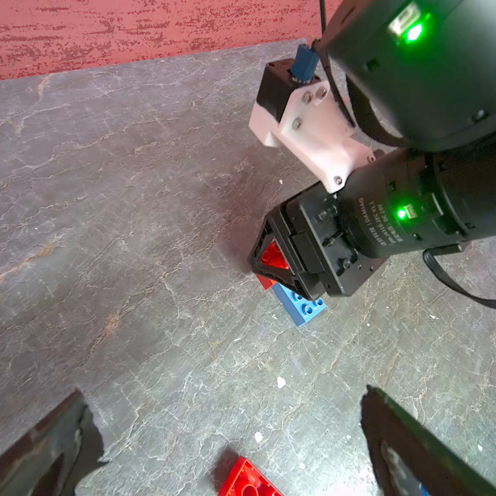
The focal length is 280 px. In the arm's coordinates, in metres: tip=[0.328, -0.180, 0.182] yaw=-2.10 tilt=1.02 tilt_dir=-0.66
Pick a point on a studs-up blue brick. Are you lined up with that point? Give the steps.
Studs-up blue brick: pixel (301, 308)
Where the gripper would land if lowered straight down: (184, 415)
Gap right in the picture ≈ 0.113 m
Gap up in the picture ≈ 0.089 m
Picture right, in the arm's axes = (cos(yaw), sin(yaw)) = (cos(-2.10), sin(-2.10)) = (-0.505, -0.863)
Picture up, in the arm's axes = (-sin(yaw), cos(yaw)) = (0.863, -0.505)
Move = gap right × picture right + gap up × picture up = 0.113 × (-0.505, -0.863) + 0.089 × (0.863, -0.505) = (0.020, -0.142) m
Target = tip + move = (0.328, -0.180) + (0.020, -0.142) = (0.348, -0.322) m
Distance to move = √(0.020² + (-0.142)²) = 0.143 m
Lined up (within 0.02 m)? 0.143 ≥ 0.02, so no
